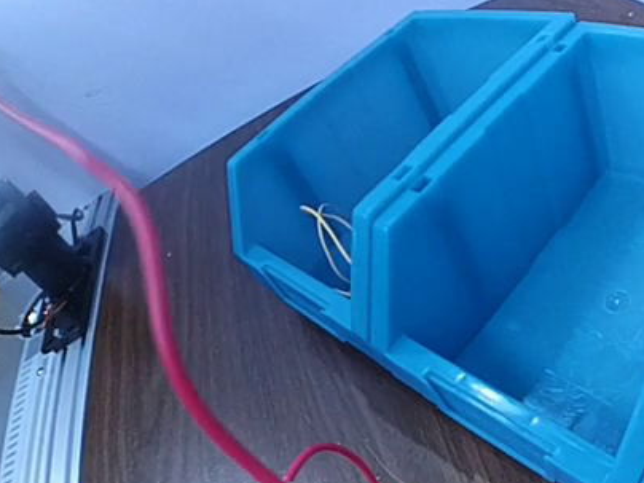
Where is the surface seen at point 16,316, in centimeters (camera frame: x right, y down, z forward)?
(-41.8, 9.2, 65.4)

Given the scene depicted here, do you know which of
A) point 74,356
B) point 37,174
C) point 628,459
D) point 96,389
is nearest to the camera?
point 628,459

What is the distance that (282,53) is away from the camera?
719 mm

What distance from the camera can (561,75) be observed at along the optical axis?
0.290m

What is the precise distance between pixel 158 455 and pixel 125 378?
0.105 meters

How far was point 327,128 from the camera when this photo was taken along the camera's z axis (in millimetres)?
393

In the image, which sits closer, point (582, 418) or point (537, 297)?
point (582, 418)

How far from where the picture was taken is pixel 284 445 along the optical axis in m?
0.323

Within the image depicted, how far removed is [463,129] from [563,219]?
0.379 ft

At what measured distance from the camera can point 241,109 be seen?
29.71 inches

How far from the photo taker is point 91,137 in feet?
2.397

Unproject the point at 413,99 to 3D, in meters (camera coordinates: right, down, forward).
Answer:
(0.074, -0.117, 0.432)

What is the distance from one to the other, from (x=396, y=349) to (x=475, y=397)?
0.170 feet

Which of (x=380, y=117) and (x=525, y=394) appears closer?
(x=525, y=394)

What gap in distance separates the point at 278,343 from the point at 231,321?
6.0 cm

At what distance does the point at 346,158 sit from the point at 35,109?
1.727 feet

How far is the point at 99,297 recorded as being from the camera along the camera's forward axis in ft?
1.879

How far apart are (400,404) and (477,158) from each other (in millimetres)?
148

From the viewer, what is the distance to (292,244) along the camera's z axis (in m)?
0.402

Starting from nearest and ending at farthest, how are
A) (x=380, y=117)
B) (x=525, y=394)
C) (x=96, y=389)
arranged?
(x=525, y=394) < (x=380, y=117) < (x=96, y=389)

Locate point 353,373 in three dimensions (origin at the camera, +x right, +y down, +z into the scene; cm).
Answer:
(1.9, 8.4, 33.7)

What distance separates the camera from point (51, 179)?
75.6cm

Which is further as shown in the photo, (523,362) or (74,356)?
(74,356)
